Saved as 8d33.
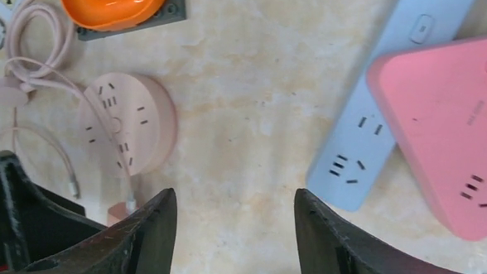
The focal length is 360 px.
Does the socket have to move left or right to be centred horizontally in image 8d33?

left

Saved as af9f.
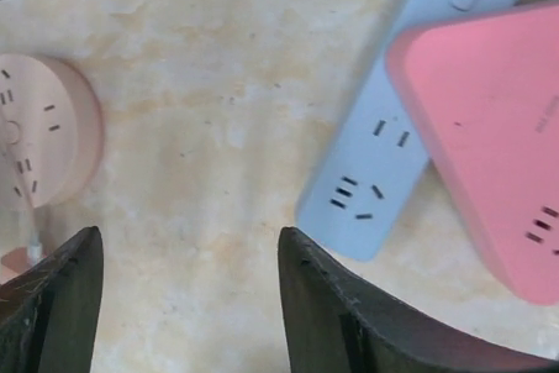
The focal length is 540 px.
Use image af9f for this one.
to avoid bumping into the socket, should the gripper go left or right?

left

